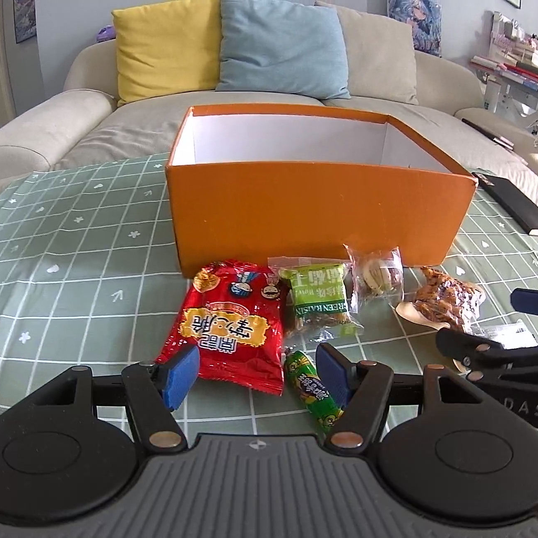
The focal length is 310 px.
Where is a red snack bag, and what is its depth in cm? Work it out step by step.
Pixel: (229, 314)
Opposite edges: (180, 310), (282, 333)
Span in pixels = sqrt((282 - 180)^2 + (333 - 310)^2) = 105 px
True span: about 8.0 cm
Depth = focal length * true span / span in pixels = 310 * 8.0 / 105 = 23.6 cm
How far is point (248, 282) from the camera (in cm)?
25.8
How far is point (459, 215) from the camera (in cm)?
26.8
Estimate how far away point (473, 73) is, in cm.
105.0
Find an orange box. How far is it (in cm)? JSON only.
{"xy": [263, 182], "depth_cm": 22.9}
